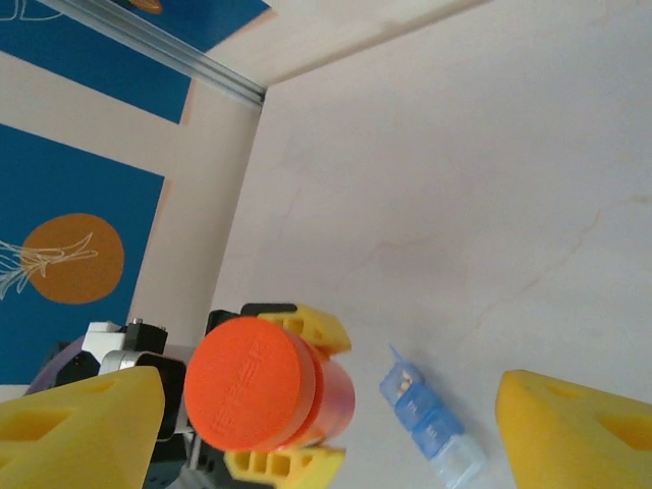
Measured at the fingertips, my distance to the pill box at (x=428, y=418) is 31.6 cm.
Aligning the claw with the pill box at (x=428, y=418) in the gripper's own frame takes 9.3 cm right and 23.6 cm down.
